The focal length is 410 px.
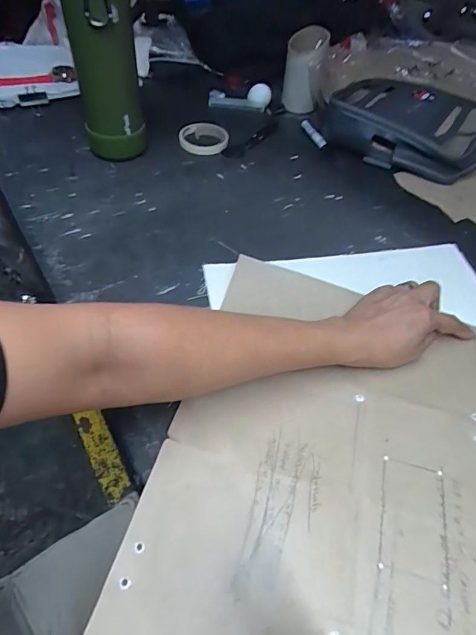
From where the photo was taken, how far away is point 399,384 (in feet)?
1.40

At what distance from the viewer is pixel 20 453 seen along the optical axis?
121.3 cm

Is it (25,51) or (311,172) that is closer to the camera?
(311,172)

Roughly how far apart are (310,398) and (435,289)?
7.85 inches

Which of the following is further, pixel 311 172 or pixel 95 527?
pixel 311 172

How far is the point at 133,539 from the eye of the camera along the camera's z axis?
321 millimetres

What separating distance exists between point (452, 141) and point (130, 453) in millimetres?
754

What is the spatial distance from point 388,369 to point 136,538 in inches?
11.46

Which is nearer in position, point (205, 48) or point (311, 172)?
point (311, 172)

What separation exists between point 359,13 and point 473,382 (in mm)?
954

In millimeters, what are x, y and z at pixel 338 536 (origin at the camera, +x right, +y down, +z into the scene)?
(82, 179, 332)

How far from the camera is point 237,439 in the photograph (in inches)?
14.66

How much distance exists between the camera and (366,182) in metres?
0.71

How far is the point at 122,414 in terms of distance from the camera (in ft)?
1.27

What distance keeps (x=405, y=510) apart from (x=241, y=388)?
6.93 inches

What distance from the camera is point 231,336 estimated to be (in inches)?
12.97

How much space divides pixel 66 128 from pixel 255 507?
0.73 metres

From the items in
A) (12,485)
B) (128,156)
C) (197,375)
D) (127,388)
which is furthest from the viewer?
(12,485)

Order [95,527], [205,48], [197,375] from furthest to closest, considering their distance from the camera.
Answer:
[205,48]
[95,527]
[197,375]

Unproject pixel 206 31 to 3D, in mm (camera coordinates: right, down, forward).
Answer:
(-66, -597, 849)

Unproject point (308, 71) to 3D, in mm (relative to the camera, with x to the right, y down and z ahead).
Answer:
(140, -491, 811)

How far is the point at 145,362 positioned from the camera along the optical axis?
296mm

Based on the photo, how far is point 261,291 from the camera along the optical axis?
48.0 cm
